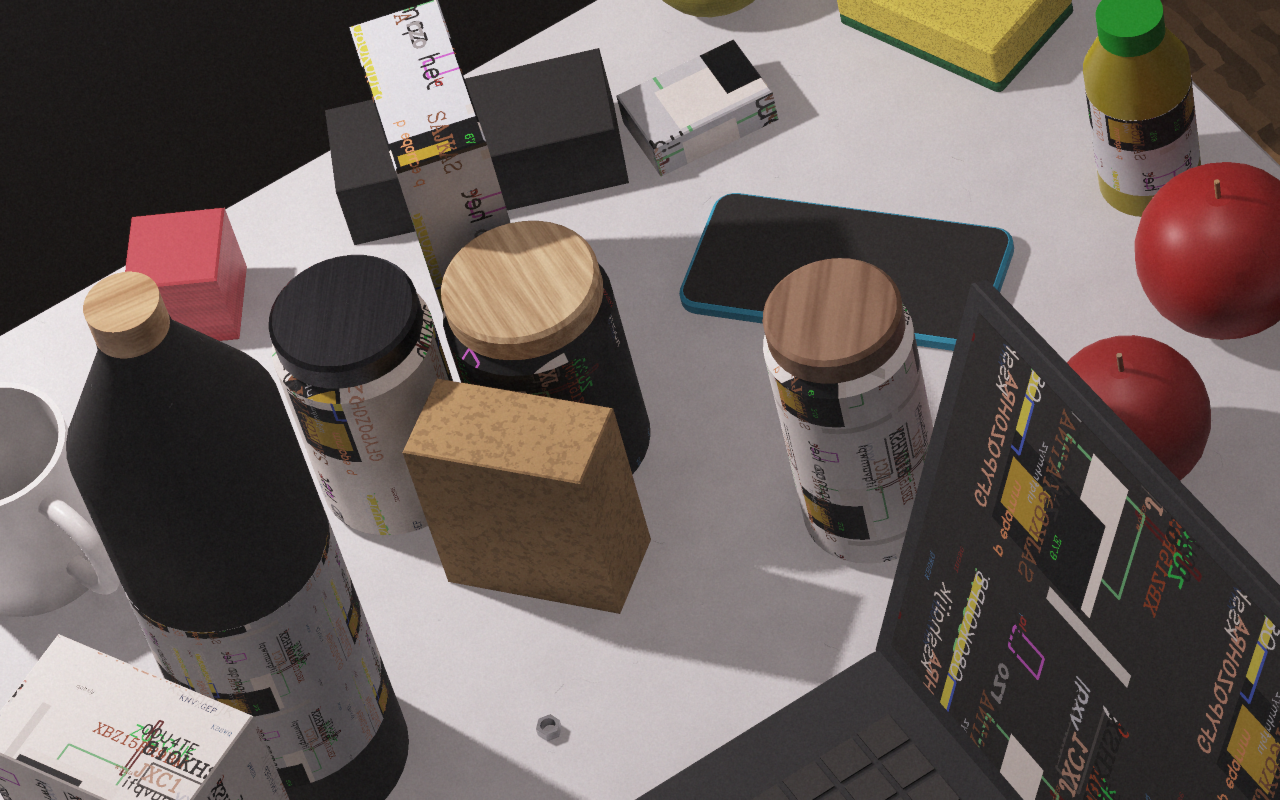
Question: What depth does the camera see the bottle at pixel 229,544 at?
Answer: 1.7 m

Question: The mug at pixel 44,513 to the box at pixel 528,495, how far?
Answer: 0.2 m

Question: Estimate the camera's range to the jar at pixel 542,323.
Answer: 1.9 m

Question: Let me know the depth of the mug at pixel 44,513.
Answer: 1.9 m

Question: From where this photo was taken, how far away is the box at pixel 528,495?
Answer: 1.9 m

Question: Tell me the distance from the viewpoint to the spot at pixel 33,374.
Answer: 2.1 m

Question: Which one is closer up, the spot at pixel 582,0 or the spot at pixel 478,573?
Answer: The spot at pixel 478,573

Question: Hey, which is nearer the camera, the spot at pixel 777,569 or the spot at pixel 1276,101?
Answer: The spot at pixel 777,569

